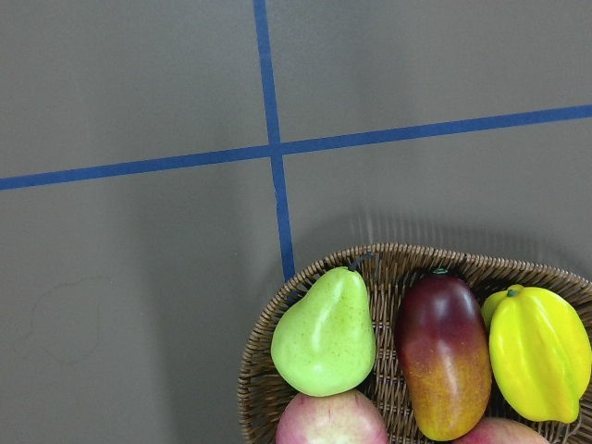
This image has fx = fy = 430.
Width across the green pear @ (326,334), please.
6.8 centimetres

What's the camera depth reading for the red-yellow mango @ (445,356)?
29.2 centimetres

How far off is the basket @ (388,258) from whoever took this picture?
32.4 centimetres

What depth does the camera see the green pear @ (326,334) at?
28.8 centimetres

